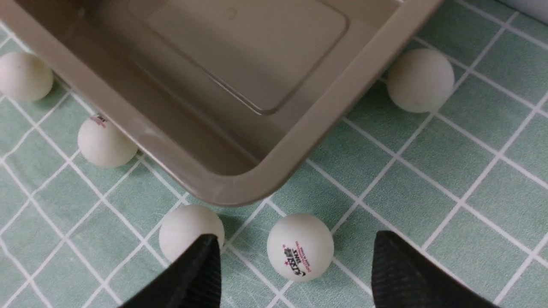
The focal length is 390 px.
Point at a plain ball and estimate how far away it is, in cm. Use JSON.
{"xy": [421, 75], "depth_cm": 23.1}
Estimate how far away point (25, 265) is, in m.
0.28
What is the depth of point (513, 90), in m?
0.25
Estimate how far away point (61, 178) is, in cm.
29.3
